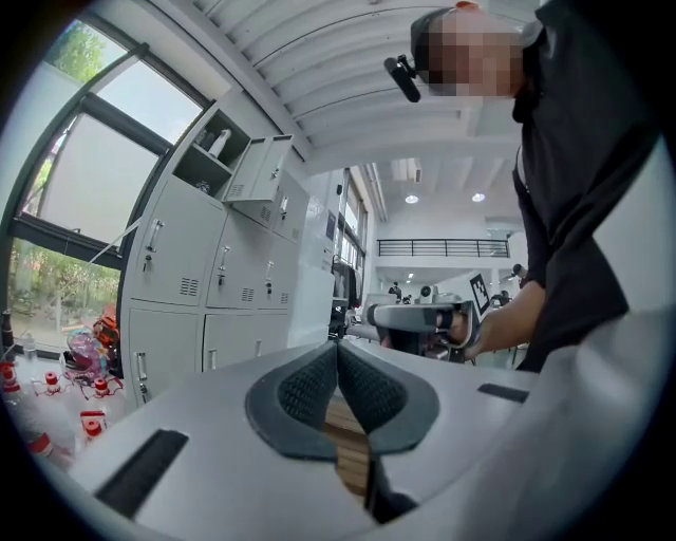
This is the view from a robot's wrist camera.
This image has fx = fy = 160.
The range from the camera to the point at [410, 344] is 7 in.
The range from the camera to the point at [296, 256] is 43 in.
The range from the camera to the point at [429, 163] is 169 in.
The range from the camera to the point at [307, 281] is 48 in.
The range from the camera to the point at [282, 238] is 38 in.
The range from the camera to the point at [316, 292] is 53 in.
